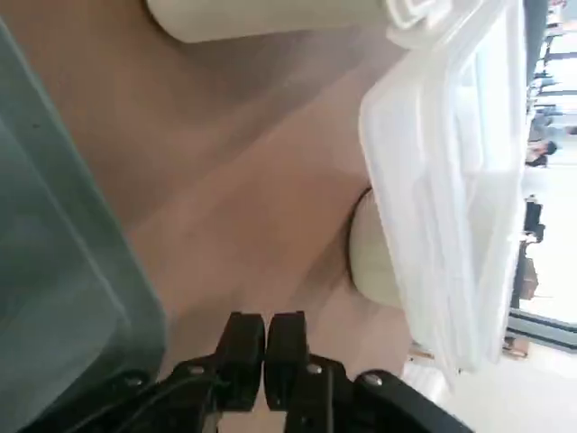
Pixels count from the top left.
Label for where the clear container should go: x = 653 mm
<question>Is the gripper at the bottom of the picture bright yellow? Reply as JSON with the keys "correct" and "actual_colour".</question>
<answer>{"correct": false, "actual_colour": "black"}</answer>
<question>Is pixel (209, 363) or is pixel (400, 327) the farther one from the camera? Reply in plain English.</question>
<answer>That would be pixel (400, 327).</answer>
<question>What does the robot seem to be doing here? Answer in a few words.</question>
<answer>Handling containers on a table, though the exact task is unclear</answer>
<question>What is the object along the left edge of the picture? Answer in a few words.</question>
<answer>A grey tray or shallow bin</answer>
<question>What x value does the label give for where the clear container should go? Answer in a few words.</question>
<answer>653 mm</answer>
